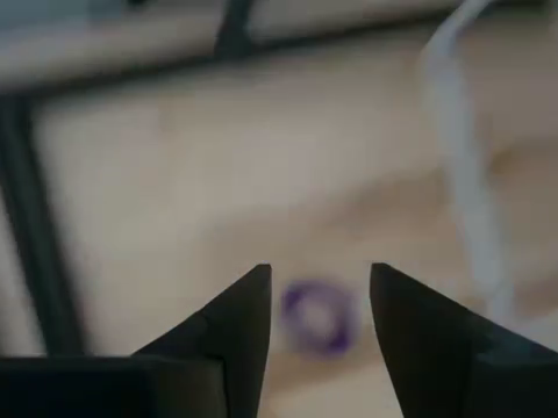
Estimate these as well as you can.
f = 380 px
> What is the depth value of pixel column 256, row 193? Reply in plain English.
Around 26.7 cm.
> How far off is pixel column 147, row 267 from whoever took this picture? Reply in plain English.
It's 25.8 cm away.
> Say the depth of pixel column 307, row 181. Reply in plain English.
27.1 cm, roughly.
> Estimate, in the real 3D scene, the distance from pixel column 147, row 267 to pixel column 336, row 197. Reply in plain English.
About 14.1 cm, straight-line.
